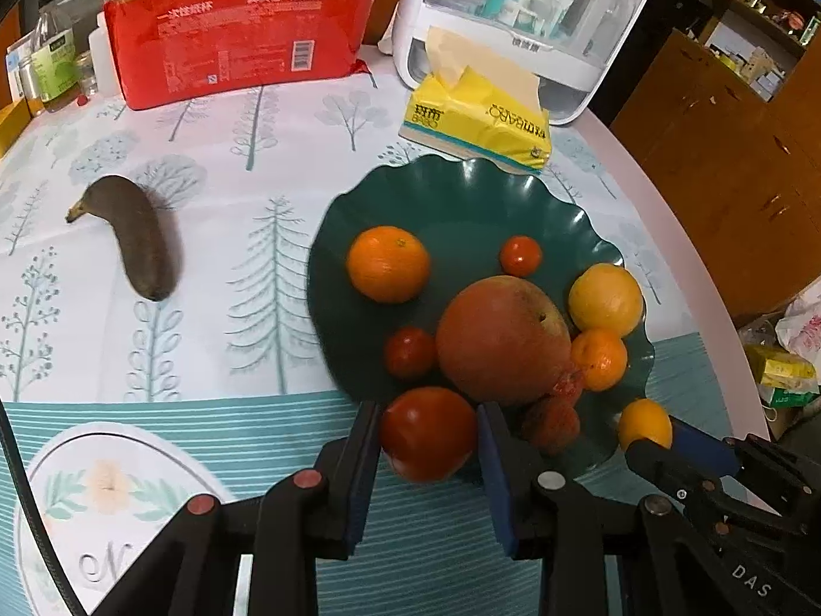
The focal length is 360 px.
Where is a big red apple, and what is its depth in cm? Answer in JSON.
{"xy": [502, 335], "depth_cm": 15.7}
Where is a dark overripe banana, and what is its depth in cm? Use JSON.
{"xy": [142, 241], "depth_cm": 16.4}
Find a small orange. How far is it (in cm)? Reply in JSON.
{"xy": [645, 423], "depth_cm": 15.1}
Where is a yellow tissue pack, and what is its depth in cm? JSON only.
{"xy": [478, 118], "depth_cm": 26.9}
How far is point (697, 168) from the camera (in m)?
1.220
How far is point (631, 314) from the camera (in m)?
0.207
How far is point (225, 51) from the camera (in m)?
0.241
